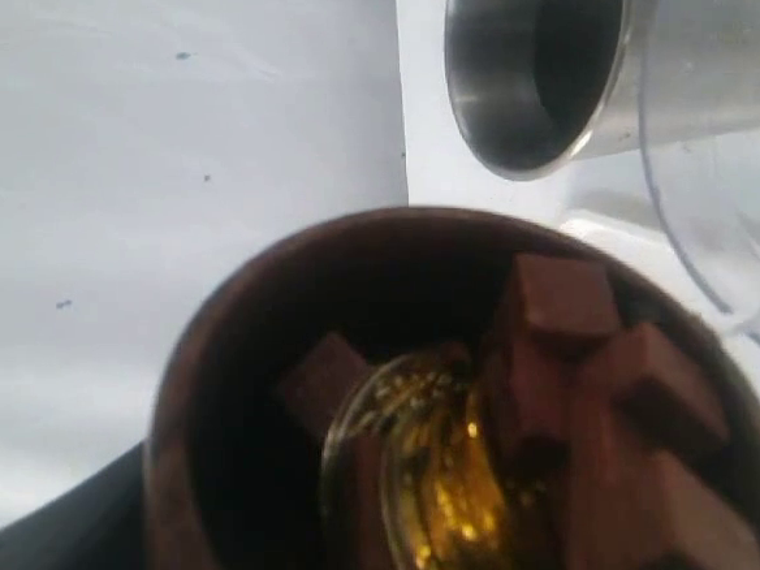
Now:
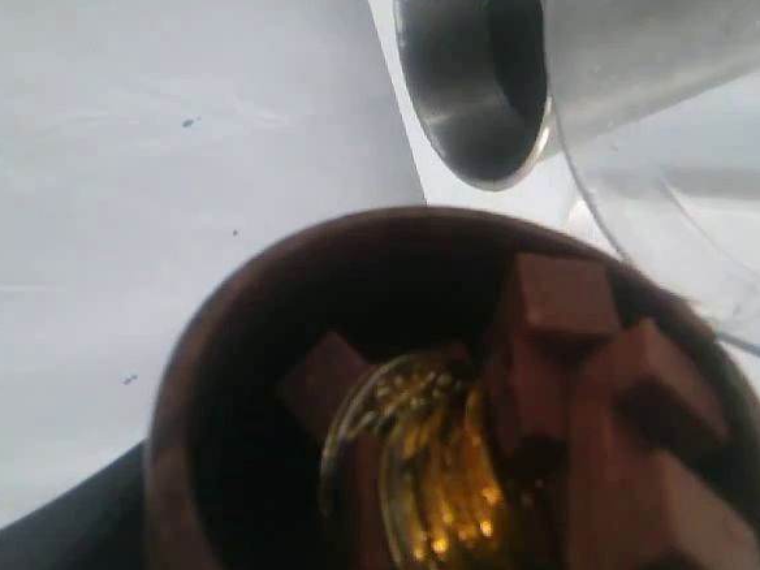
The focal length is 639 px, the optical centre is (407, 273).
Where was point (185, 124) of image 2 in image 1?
[179, 56]
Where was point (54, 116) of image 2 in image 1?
[44, 15]
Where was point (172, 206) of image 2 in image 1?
[149, 137]
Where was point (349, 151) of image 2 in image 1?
[341, 124]
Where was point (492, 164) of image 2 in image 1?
[518, 156]
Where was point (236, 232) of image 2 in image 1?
[208, 177]
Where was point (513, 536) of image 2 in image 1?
on the gripper
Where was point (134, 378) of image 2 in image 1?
[68, 303]
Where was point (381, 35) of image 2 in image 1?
[397, 17]
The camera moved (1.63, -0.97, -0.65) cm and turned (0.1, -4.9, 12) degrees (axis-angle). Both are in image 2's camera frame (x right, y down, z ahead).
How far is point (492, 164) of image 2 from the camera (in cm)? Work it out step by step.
In image 1: (518, 156)
Lens distortion: small
With the camera's turn undone = (518, 156) rotated by (-0.1, 4.9, -12) degrees = (547, 129)
Shift in x = 547 - 492 = 55 px
Pixels from centre = 547 - 407 = 140 px
Depth = (focal length × move right - pixels from centre × move ahead) / shift = (639 × 1.63 - 140 × (-0.65)) / 55 = (1041.57 - (-91)) / 55 = 1132.57 / 55 = 20.6 cm
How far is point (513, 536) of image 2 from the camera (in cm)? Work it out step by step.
In image 1: it moves with the camera, so can't triangulate
Depth by eye ≈ 7.4 cm
